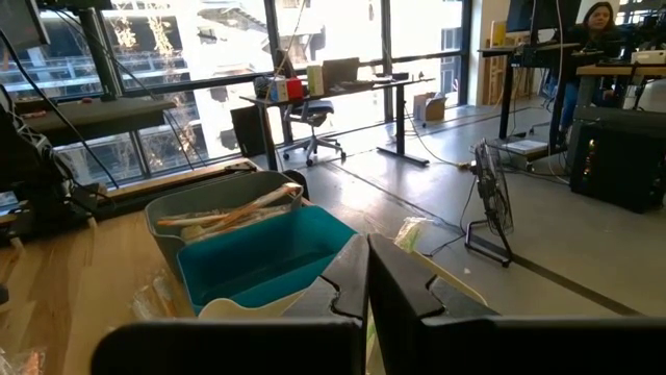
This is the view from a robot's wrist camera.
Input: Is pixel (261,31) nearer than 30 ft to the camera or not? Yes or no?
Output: Yes.
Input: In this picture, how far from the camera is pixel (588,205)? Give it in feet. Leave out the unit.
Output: 7.3
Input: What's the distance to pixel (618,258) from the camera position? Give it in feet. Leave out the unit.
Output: 5.6
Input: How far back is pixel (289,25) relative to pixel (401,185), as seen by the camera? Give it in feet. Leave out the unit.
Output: 2.7
